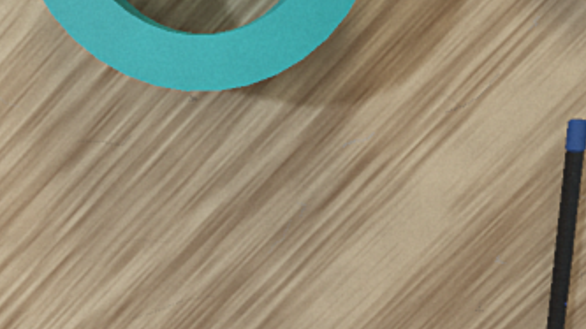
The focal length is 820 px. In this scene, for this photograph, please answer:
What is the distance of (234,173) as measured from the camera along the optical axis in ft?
1.02

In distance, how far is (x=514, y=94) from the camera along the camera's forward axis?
316 mm

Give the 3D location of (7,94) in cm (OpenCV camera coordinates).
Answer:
(-10.5, -2.6, 30.0)

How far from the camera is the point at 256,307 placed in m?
0.32

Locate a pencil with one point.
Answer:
(564,257)

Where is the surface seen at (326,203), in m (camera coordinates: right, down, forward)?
(0.013, 0.015, 0.317)

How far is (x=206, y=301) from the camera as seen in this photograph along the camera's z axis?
0.32 m

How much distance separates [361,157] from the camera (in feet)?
1.03

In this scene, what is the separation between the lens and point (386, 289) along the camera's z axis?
32.5 cm

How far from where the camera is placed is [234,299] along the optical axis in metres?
0.32

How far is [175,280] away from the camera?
317 millimetres

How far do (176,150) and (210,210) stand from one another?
0.03 meters
